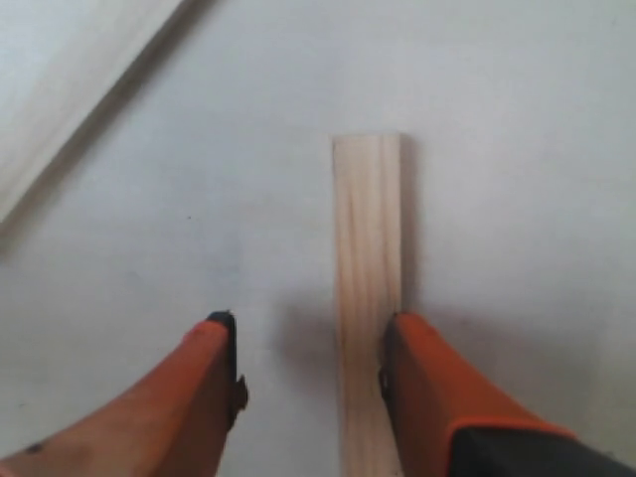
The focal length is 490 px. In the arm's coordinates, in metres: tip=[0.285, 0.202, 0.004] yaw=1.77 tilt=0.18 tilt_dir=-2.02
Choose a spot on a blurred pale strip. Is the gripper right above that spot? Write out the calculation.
Blurred pale strip: pixel (70, 99)
Going straight down, the gripper lands at: (322, 317)
Error right in the image ≈ -0.070 m
Error up in the image ≈ 0.058 m
Image right, in the arm's axes = (cos(yaw), sin(yaw)) = (cos(1.77), sin(1.77)) = (-0.198, 0.980)
Image up, in the arm's axes = (-sin(yaw), cos(yaw)) = (-0.980, -0.198)
Move = error right × image right + error up × image up = -0.070 × (-0.198, 0.980) + 0.058 × (-0.980, -0.198) = (-0.043, -0.080) m
Goal = tip + move = (0.285, 0.202) + (-0.043, -0.080) = (0.242, 0.122) m
Length of the move = √((-0.043)² + (-0.080)²) = 0.091 m
Lined up (within 0.02 m)? 0.091 ≥ 0.02, so no
